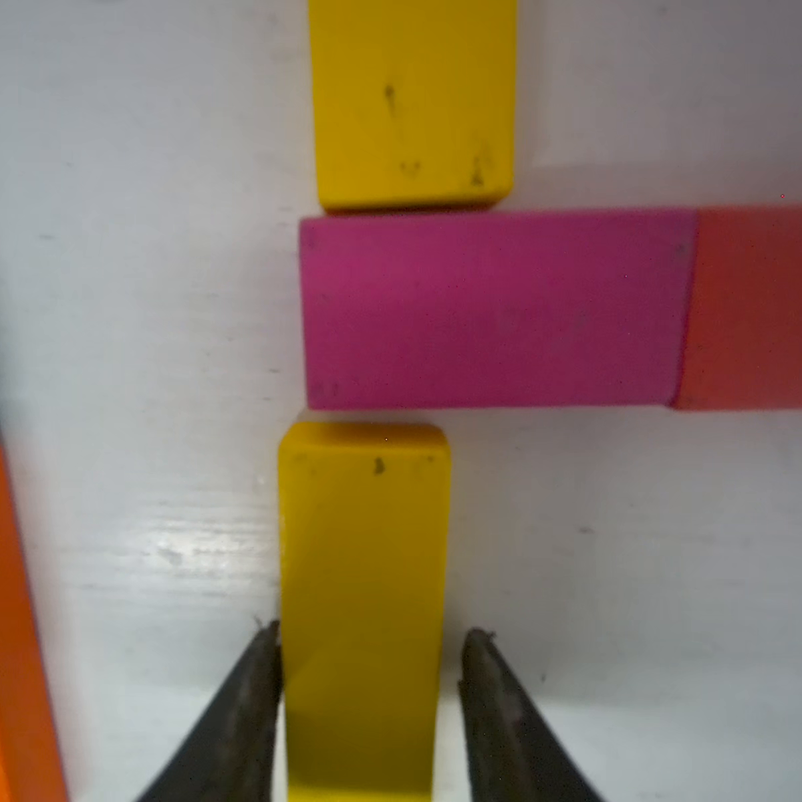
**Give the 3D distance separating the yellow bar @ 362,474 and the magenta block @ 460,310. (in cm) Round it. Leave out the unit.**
3

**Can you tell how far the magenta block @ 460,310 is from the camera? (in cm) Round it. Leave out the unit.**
7

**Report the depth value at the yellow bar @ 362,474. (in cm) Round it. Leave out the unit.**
8

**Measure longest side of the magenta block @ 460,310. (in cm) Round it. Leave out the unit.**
6

